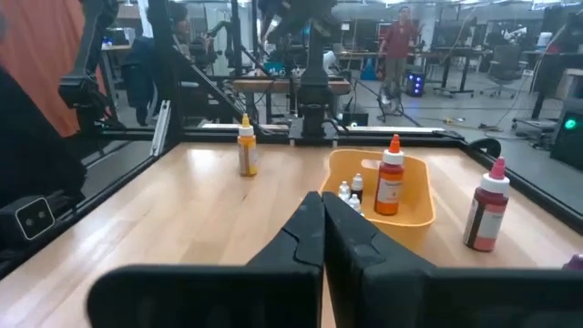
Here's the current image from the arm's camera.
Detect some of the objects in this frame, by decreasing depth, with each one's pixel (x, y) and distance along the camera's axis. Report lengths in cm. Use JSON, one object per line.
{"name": "black office chair", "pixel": [506, 68], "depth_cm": 377.2}
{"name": "yellow glue bottle", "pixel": [246, 138], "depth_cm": 55.1}
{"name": "small white-capped bottle", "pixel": [357, 184], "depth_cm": 46.4}
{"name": "small white-capped bottle", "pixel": [344, 188], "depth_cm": 44.0}
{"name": "orange glue bottle", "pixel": [391, 169], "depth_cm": 41.5}
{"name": "red glue bottle", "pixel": [490, 199], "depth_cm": 34.6}
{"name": "yellow plastic bin", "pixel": [409, 227], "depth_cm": 28.2}

